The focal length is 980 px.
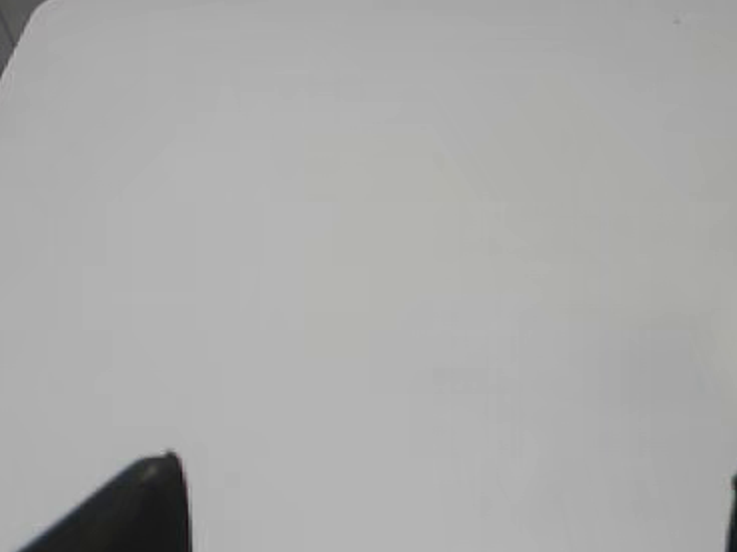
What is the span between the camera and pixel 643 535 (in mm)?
380

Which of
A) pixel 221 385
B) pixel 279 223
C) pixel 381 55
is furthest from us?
pixel 381 55

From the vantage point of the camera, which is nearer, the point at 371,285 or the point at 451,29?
the point at 371,285

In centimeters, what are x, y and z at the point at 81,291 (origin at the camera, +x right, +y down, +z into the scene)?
(-13.9, 0.7, 49.3)

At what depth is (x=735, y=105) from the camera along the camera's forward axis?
562mm

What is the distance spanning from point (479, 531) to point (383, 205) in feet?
0.644

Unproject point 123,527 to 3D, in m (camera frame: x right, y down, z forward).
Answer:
(-0.024, 0.025, 0.100)

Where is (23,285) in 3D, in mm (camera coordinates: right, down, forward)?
(-168, 4, 497)

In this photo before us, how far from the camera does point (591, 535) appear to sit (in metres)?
0.382

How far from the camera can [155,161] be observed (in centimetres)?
55.8

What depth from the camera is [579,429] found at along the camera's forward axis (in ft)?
1.365

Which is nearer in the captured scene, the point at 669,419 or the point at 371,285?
the point at 669,419

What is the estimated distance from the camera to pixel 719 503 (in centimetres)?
38.7

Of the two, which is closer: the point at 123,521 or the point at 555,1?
the point at 123,521

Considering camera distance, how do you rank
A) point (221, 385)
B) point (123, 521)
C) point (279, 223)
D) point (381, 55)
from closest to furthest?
1. point (123, 521)
2. point (221, 385)
3. point (279, 223)
4. point (381, 55)

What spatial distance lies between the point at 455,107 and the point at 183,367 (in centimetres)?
23.0

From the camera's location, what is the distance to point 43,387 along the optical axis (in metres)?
0.453

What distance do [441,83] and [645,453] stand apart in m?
0.278

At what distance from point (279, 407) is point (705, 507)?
0.604ft

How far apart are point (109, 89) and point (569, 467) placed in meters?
0.370

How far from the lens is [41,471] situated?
0.422m

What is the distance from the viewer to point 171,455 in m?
0.416

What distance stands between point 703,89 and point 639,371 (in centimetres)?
22.3
